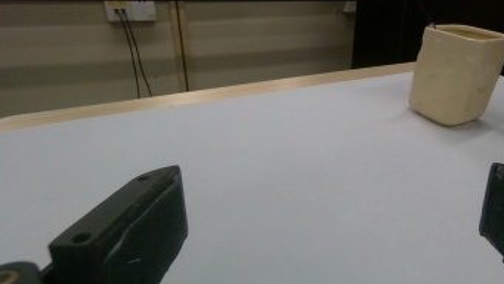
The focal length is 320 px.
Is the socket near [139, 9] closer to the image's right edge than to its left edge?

no

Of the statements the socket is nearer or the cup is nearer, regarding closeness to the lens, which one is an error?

the socket is nearer

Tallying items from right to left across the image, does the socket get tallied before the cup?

no

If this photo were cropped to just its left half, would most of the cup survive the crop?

no

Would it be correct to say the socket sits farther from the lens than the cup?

yes

